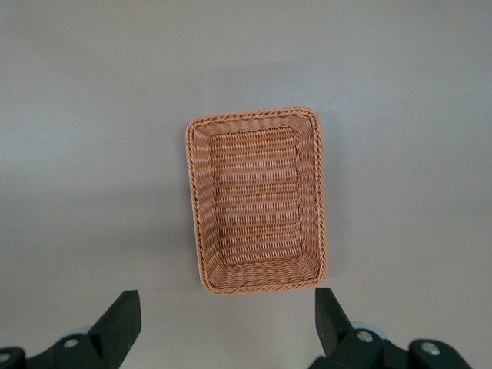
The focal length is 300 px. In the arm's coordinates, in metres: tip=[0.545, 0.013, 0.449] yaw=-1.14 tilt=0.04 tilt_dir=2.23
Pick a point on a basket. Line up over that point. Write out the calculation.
Basket: pixel (255, 161)
Spot straight below the gripper: (249, 187)
Error right in the image ≈ 0.013 m
Error up in the image ≈ 0.052 m
Image right, in the arm's axes = (cos(yaw), sin(yaw)) = (cos(-1.14), sin(-1.14)) = (0.418, -0.909)
Image up, in the arm's axes = (-sin(yaw), cos(yaw)) = (0.909, 0.418)
Move = error right × image right + error up × image up = 0.013 × (0.418, -0.909) + 0.052 × (0.909, 0.418) = (0.053, 0.010) m
Target = tip + move = (0.545, 0.013) + (0.053, 0.010) = (0.598, 0.023) m
Length of the move = √(0.053² + 0.010²) = 0.054 m
Lined up to begin with (within 0.02 m)? 0.054 ≥ 0.02, so no
